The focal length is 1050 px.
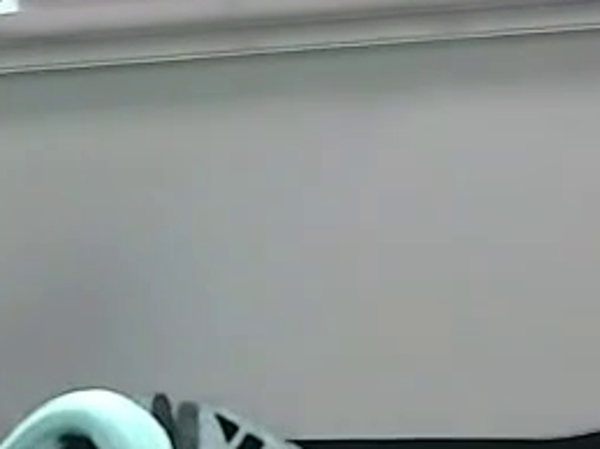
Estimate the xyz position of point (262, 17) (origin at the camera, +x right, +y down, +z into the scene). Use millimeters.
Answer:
(-14, -77, 394)

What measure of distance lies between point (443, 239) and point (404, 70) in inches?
3.48

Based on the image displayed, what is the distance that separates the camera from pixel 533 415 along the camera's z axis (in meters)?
0.53

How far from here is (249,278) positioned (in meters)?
0.48

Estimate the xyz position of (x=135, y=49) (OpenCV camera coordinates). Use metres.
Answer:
(-0.063, -0.067, 0.402)

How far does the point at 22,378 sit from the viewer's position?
0.53 m

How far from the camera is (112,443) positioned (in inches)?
4.73

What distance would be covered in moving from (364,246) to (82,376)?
16.4 cm

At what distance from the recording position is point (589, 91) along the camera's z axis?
0.43 m

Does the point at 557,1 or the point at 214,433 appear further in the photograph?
the point at 557,1

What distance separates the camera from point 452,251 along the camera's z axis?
475 millimetres

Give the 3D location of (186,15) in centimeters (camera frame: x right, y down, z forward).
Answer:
(-4.2, -7.8, 39.1)

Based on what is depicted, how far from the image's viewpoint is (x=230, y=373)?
522mm

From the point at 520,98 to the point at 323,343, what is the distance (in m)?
0.15

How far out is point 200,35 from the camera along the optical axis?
0.40 meters

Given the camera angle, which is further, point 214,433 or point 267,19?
point 267,19

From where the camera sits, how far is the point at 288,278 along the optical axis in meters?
0.48

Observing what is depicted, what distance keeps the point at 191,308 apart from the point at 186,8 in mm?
161

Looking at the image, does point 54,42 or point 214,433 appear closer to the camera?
point 214,433

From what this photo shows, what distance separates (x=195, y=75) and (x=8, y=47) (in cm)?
7.3

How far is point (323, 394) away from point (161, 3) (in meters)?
0.23
